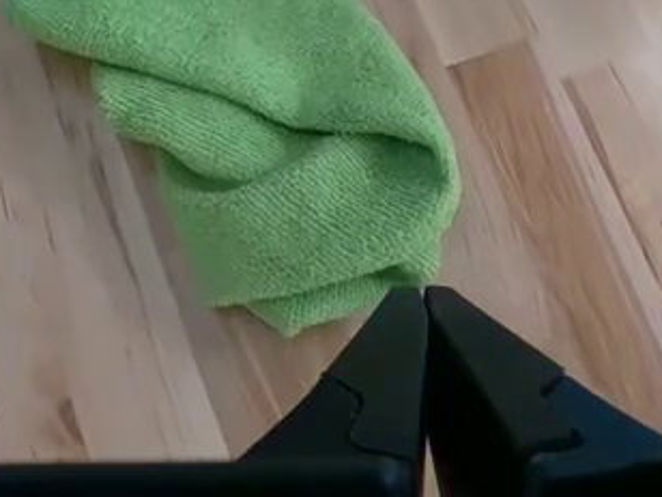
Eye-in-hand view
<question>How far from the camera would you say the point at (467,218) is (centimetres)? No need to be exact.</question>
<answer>27 cm.</answer>
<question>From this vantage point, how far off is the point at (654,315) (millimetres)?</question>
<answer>270 mm.</answer>
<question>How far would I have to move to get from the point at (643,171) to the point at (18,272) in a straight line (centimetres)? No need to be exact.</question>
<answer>25 cm.</answer>
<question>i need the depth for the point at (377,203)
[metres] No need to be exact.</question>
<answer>0.23 m.</answer>
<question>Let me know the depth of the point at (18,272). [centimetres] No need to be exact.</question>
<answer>26 cm.</answer>
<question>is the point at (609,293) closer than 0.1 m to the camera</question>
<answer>No.</answer>
